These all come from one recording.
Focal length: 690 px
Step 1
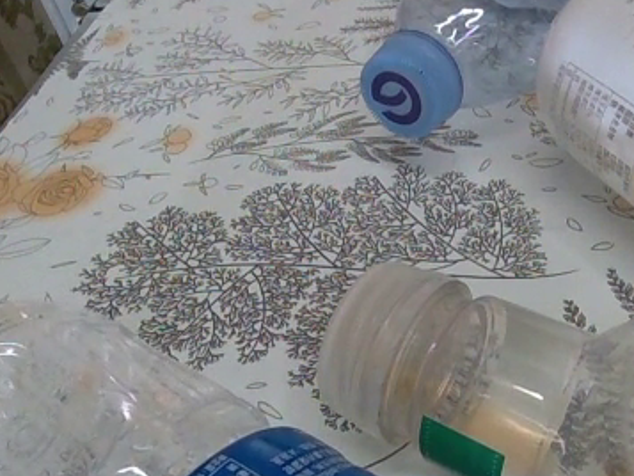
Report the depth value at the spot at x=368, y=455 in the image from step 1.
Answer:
17.5 centimetres.
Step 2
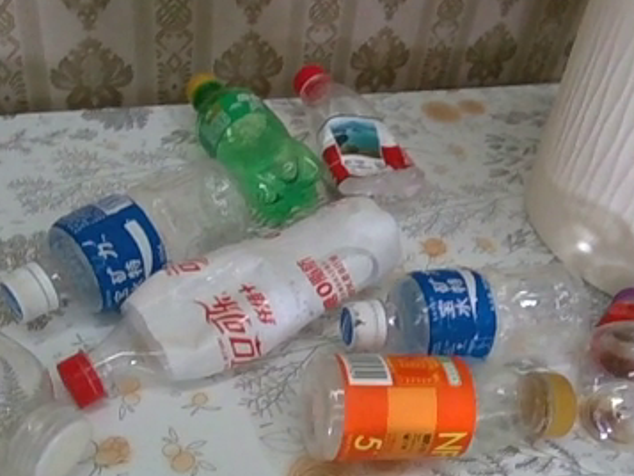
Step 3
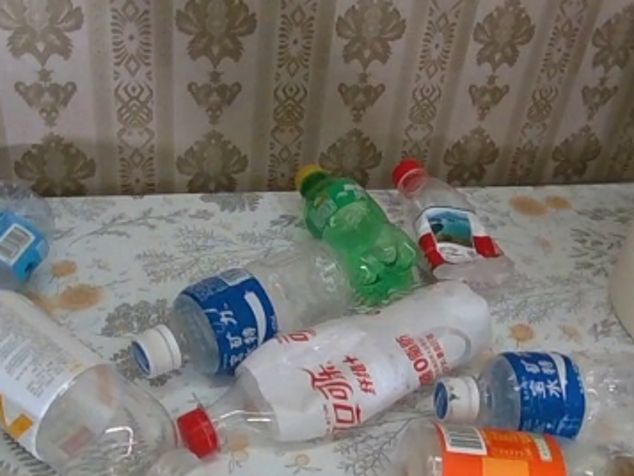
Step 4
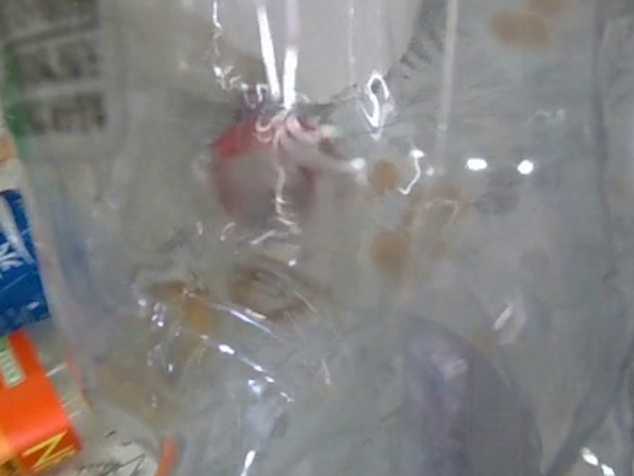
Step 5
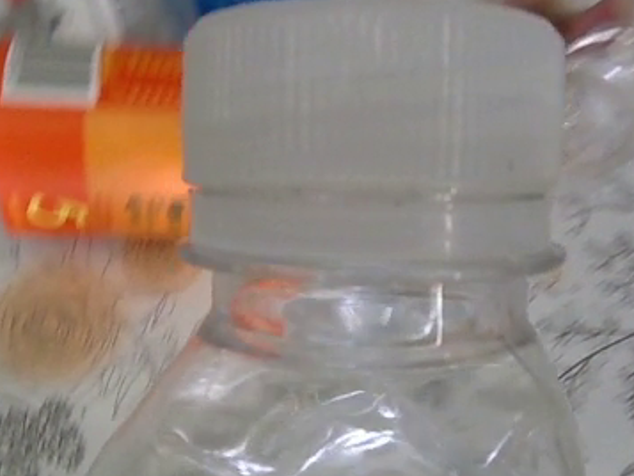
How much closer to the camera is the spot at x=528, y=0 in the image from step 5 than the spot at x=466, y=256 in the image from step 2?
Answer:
27.3 centimetres.
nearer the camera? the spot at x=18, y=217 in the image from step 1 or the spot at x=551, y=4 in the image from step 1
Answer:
The spot at x=551, y=4 in the image from step 1.
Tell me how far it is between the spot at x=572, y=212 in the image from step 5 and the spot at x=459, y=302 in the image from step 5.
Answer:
20.7 centimetres.
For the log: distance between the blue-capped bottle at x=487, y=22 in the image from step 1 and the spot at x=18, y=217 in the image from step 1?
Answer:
18.9 centimetres.
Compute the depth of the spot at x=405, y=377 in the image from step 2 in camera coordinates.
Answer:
36.7 centimetres.
